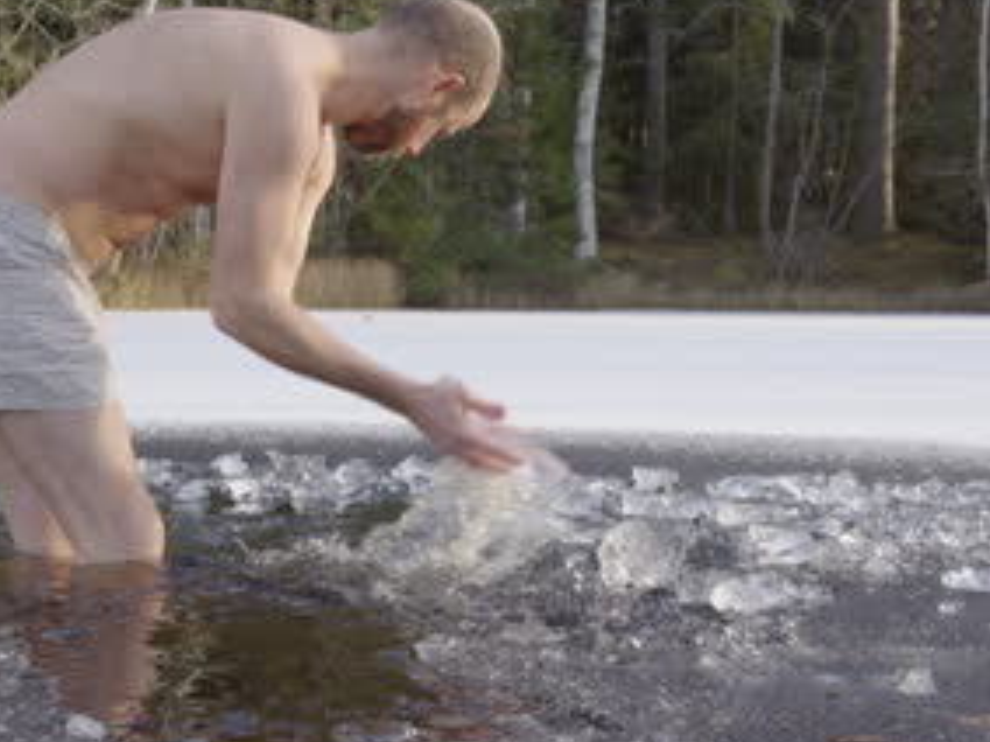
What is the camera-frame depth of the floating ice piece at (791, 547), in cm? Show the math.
Opposite edges: (745, 544), (830, 547)
True span parallel to the image plane: about 17.5 cm
Apparent span = sqrt((830 - 745)^2 + (547 - 544)^2) = 85 px
Focal length: about 1830 px
Depth = focal length * true span / apparent span = 1830 * 17.5 / 85 = 376.8 cm
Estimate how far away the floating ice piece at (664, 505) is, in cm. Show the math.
Opposite edges: (619, 504), (710, 506)
True span parallel to the image plane: about 21.9 cm
Apparent span = sqrt((710 - 619)^2 + (506 - 504)^2) = 91 px
Depth = focal length * true span / apparent span = 1830 * 21.9 / 91 = 440.4 cm
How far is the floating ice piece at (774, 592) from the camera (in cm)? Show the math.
Opposite edges: (705, 602), (822, 588)
True span parallel to the image plane: about 20.7 cm
Apparent span = sqrt((822 - 705)^2 + (602 - 588)^2) = 118 px
Depth = focal length * true span / apparent span = 1830 * 20.7 / 118 = 321.0 cm
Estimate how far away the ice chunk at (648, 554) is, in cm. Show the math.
Opposite edges: (594, 548), (696, 548)
True span parallel to the image plane: about 18.9 cm
Apparent span = 696 - 594 = 102 px
Depth = focal length * true span / apparent span = 1830 * 18.9 / 102 = 339.1 cm
